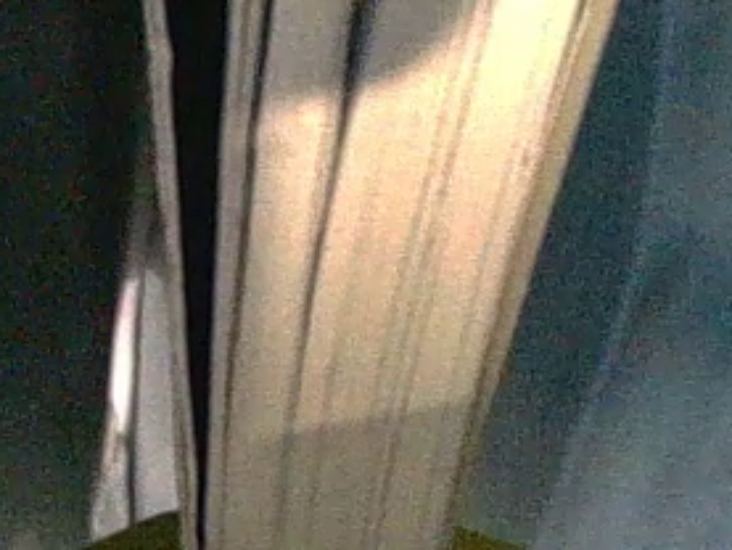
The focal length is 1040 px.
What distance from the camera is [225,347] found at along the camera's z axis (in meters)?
0.057

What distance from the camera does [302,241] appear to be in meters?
0.054

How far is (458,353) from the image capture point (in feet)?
0.194

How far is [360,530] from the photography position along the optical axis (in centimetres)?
6.2

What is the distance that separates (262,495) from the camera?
6.0cm

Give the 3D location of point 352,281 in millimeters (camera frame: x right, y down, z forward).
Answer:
(-1, 0, 56)

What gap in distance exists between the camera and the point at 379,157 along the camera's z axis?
0.176ft

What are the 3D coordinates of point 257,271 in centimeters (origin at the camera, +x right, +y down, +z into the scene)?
(-0.6, 0.0, 5.5)

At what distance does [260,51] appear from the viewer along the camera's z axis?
50 millimetres

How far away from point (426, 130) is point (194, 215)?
0.57 inches

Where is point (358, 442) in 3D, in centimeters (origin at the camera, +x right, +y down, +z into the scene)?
(-0.1, 0.9, 6.0)

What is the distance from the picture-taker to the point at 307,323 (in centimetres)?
5.6

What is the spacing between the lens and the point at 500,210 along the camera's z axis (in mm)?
56
